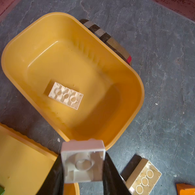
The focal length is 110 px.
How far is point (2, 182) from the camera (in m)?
0.199
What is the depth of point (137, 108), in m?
0.183
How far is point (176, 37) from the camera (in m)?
0.303
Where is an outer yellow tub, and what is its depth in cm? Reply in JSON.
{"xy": [136, 81], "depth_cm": 19.9}
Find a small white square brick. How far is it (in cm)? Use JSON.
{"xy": [82, 160], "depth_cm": 8.2}
